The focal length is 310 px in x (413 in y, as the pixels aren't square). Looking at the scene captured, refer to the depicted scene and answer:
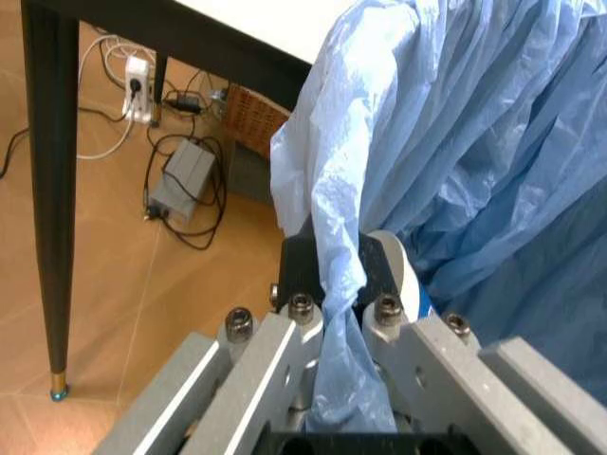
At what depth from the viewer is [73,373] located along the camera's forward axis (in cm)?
74.2

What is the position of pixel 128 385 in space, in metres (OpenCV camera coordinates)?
(-0.431, 0.289, 0.771)

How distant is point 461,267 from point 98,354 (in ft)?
2.827

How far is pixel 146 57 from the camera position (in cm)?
134.1

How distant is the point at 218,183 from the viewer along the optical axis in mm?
1180

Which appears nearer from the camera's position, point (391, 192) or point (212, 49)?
point (391, 192)

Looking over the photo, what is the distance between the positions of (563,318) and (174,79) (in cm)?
146.0

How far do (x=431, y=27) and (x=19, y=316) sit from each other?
99.8 centimetres

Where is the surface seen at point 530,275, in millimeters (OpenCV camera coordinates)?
(166, 24, 221)

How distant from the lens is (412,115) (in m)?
0.150

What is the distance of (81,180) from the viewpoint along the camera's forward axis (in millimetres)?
978

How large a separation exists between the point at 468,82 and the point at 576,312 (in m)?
0.139

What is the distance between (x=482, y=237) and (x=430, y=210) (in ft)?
0.139

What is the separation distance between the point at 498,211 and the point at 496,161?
0.101ft

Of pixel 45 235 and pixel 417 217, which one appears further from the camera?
pixel 45 235

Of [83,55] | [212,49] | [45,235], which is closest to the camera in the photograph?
[212,49]

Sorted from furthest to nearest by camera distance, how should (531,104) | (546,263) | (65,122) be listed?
(65,122) → (546,263) → (531,104)

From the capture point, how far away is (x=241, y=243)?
43.01 inches

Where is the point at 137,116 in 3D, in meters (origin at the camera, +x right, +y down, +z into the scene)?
(-0.622, -0.329, 1.169)

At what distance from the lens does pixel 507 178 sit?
0.213 metres

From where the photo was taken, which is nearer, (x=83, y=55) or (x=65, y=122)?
(x=65, y=122)

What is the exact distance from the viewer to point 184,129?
124.6 centimetres

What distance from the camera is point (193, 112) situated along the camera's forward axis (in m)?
1.310
